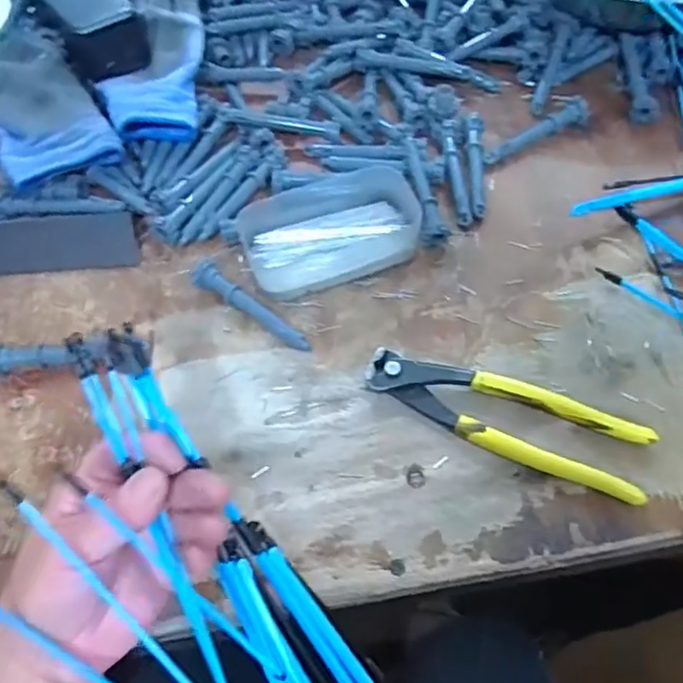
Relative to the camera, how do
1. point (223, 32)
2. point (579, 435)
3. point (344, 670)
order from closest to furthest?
point (344, 670), point (579, 435), point (223, 32)

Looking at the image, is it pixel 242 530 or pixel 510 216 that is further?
pixel 510 216

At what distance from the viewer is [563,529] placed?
0.338 meters

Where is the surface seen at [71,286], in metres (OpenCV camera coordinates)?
(-0.189, -0.039, 0.441)

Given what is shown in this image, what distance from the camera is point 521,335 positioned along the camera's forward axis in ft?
1.332

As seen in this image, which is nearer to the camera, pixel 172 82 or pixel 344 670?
pixel 344 670

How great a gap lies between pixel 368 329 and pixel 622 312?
0.547 feet

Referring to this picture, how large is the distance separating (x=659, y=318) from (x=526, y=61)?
0.856ft

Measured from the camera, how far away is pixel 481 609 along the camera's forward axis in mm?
1014

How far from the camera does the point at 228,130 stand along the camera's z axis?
52.4cm

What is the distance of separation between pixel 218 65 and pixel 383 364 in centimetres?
34.7

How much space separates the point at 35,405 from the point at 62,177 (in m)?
0.178

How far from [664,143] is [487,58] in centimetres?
17.1

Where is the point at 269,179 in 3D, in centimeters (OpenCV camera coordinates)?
(-5.4, -12.2, 47.6)

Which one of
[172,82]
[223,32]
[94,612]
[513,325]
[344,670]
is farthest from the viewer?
[223,32]

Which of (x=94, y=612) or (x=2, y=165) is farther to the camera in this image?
(x=2, y=165)

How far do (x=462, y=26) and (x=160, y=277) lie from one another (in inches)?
13.79

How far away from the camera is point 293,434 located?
1.239 ft

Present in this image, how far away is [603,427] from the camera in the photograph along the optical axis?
366 millimetres

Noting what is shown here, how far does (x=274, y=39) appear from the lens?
57.2cm

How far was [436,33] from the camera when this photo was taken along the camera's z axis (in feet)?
1.830

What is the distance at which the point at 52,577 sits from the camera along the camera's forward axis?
0.265m

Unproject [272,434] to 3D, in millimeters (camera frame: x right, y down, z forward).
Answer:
(-41, 56, 377)
